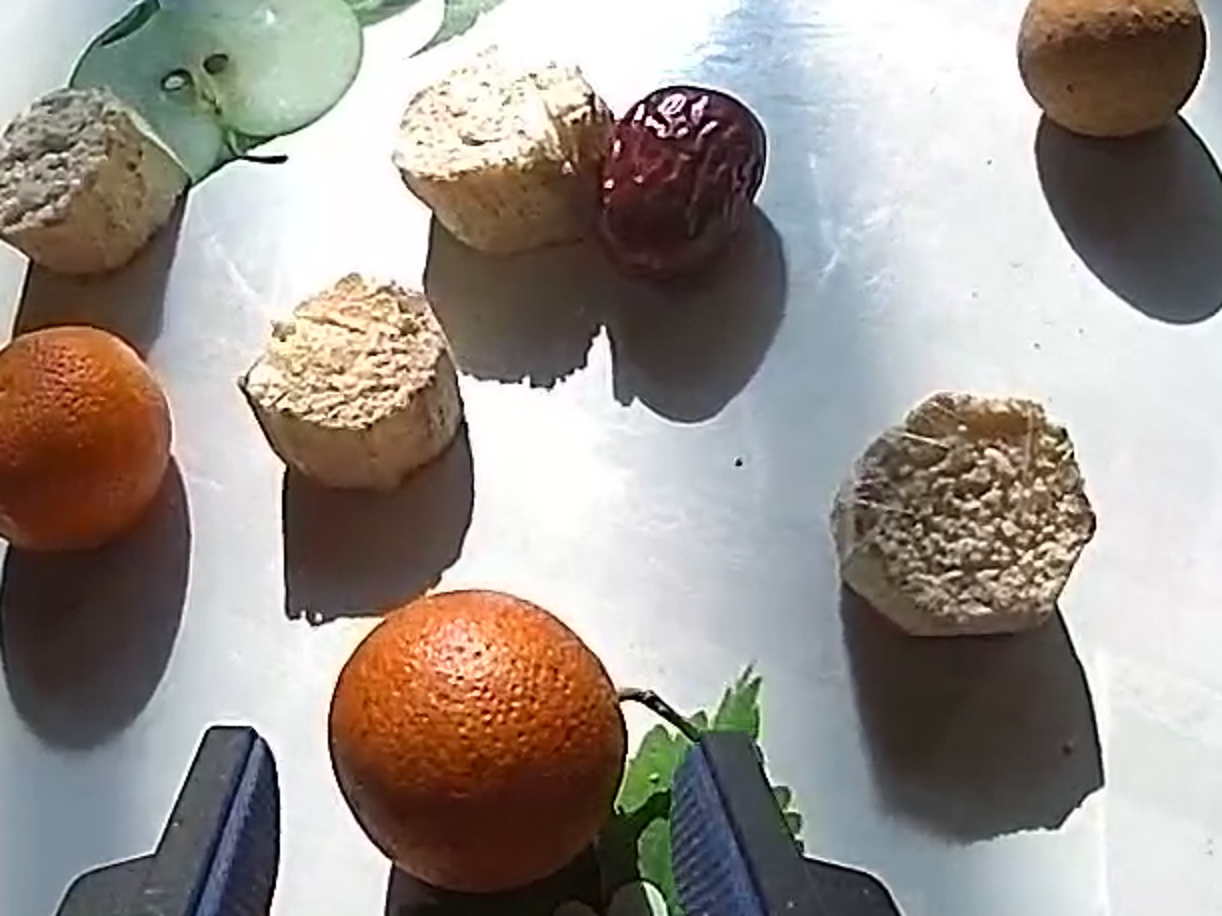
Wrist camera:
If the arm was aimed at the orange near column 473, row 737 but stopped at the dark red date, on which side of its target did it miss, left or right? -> right
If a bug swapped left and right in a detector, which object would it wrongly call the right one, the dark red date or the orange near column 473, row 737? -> the orange
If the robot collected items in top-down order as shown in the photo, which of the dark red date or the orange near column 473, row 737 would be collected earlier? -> the dark red date
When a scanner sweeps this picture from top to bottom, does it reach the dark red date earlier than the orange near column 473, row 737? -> yes
